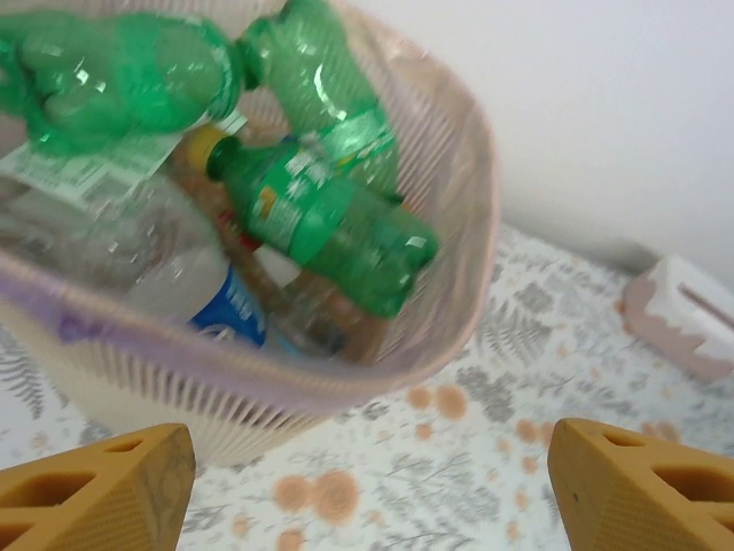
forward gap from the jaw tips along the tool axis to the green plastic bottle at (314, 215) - 166 mm
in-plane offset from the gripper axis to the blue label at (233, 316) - left: 61 mm, down: 33 mm
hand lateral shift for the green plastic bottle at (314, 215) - left: 29 mm
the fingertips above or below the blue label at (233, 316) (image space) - below
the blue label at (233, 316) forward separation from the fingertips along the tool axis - 107 mm
